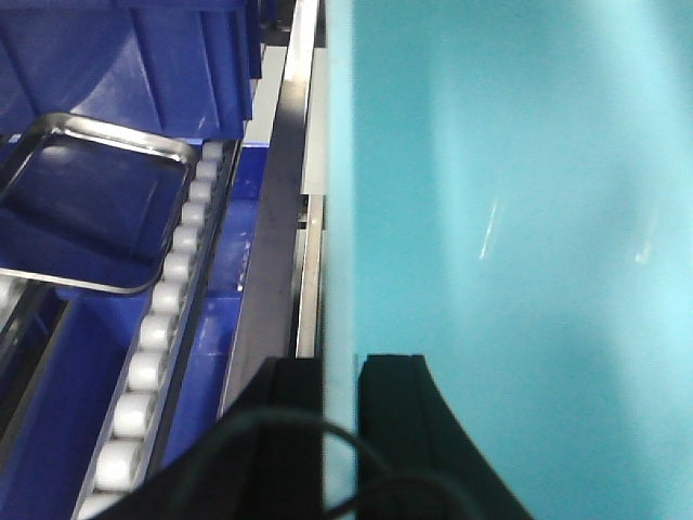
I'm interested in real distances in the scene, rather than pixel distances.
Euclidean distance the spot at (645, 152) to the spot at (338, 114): 124 mm.
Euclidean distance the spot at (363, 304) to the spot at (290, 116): 366 mm.
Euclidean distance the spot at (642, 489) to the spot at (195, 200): 496 mm.
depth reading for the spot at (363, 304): 219 mm.
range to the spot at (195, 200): 590 mm.
